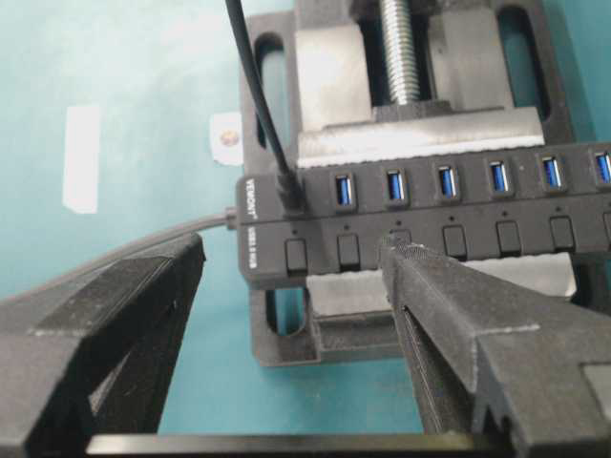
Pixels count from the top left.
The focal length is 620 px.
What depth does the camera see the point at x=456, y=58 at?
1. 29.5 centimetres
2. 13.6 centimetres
1
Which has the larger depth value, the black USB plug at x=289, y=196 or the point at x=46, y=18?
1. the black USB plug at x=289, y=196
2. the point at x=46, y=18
2
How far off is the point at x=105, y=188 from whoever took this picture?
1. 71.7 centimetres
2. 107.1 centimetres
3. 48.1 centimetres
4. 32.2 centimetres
4
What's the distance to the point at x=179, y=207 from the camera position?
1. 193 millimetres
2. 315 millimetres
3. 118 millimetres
2
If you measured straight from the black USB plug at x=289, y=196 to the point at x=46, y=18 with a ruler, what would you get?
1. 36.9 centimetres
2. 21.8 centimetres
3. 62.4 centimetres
2
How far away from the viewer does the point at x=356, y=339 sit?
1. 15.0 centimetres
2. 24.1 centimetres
2
